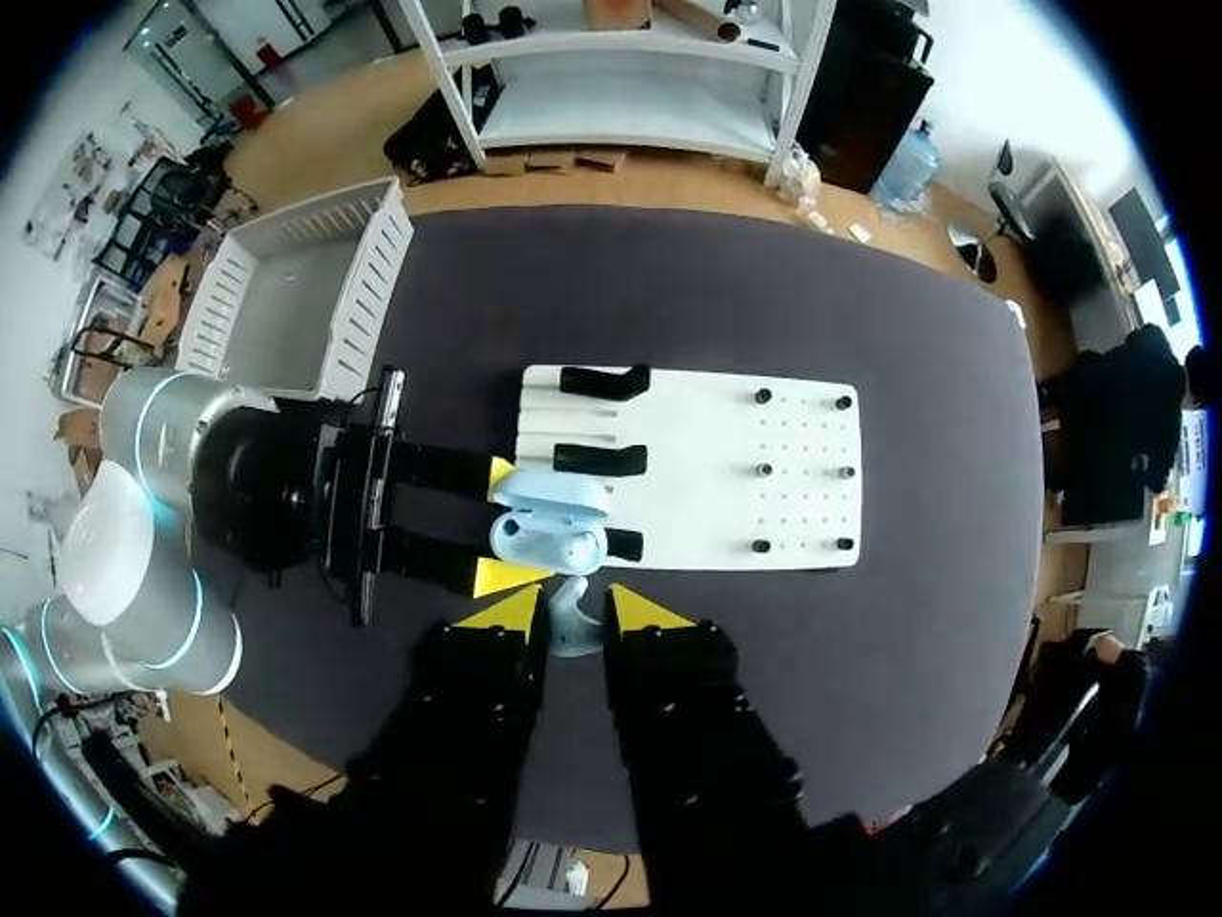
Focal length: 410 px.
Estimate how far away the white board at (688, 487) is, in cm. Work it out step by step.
Actual size ≈ 15.5 cm
Opposite edges: (686, 567), (692, 372)
Apparent size = sqrt((692 - 686)^2 + (567 - 372)^2) = 195 px
Distance = focal length * actual size / apparent size = 410 * 15.5 / 195 = 32.6 cm
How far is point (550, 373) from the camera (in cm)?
32.9
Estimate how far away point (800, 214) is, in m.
1.133
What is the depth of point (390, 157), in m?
1.239
